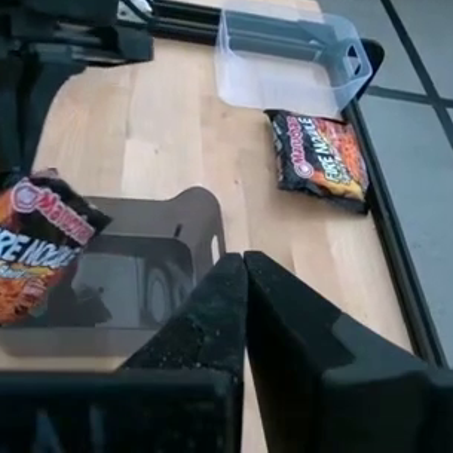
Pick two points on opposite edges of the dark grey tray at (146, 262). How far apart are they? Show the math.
Real span ~ 19.1 cm
Edge pixels: (47, 355), (186, 190)
Span in pixels = sqrt((186 - 47)**2 + (355 - 190)**2) = 216 px
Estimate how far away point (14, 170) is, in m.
0.274
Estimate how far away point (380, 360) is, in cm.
5.9
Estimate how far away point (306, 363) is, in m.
0.061
